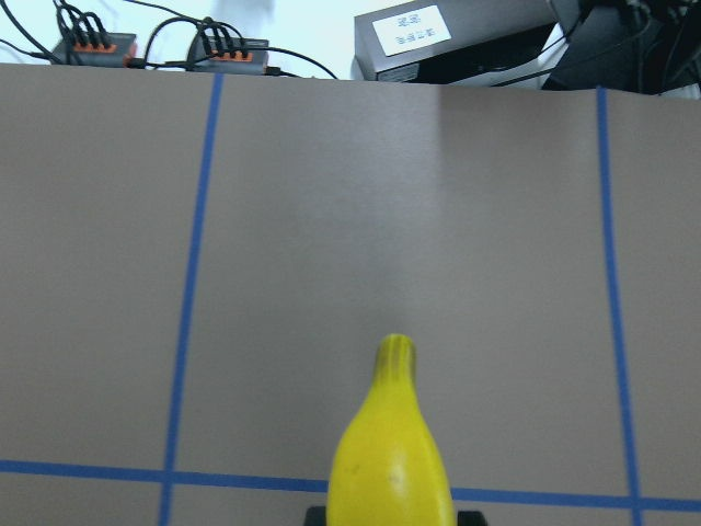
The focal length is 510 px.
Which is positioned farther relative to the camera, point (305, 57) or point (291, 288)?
point (305, 57)

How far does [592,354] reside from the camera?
1.512ft

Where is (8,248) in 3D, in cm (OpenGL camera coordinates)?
(-33.4, 1.3, -49.1)

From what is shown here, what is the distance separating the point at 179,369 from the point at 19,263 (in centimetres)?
19.3

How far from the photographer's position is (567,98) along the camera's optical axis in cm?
52.6

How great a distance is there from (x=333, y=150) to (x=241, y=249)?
0.136 metres

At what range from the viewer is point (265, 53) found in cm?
63.1

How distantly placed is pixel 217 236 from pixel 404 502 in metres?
0.410

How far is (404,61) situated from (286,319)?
32.7cm

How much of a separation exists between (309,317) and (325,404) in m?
0.080

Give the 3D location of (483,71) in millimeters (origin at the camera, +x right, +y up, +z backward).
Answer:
(166, 237, -631)

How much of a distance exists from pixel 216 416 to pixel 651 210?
45.7cm

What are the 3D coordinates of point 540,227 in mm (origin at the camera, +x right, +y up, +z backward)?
(185, 33, -492)

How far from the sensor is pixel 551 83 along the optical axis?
0.604 m

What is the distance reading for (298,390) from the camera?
1.494 feet

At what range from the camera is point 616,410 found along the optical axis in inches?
17.66

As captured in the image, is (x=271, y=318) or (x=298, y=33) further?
(x=298, y=33)

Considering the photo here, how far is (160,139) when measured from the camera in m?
0.518

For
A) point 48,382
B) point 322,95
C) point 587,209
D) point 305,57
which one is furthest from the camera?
point 305,57

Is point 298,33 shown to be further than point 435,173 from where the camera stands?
Yes

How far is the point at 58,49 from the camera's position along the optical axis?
63.4cm

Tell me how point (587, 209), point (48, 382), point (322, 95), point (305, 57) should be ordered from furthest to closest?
1. point (305, 57)
2. point (322, 95)
3. point (587, 209)
4. point (48, 382)

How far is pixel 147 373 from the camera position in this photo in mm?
460
